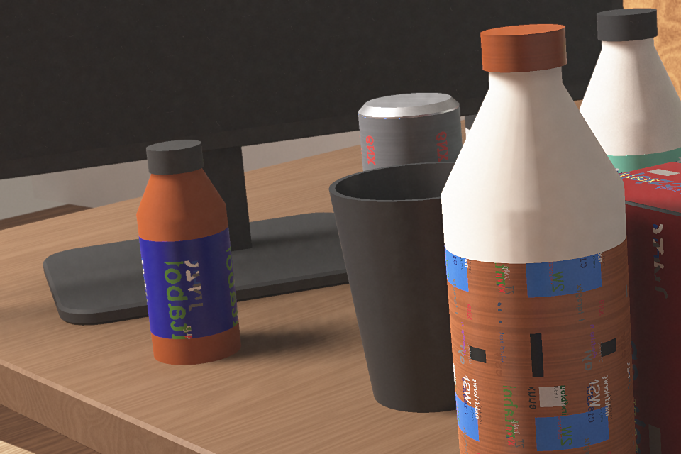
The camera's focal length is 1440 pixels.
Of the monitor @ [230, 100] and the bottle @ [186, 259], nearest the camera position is the bottle.
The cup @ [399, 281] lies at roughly 663 millimeters from the camera.
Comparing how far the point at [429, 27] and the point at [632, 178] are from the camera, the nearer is the point at [632, 178].
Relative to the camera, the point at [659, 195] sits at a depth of 554 millimeters.
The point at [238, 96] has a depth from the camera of 949 millimeters.
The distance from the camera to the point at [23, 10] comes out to 900 millimeters.
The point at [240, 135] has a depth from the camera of 955 millimeters.
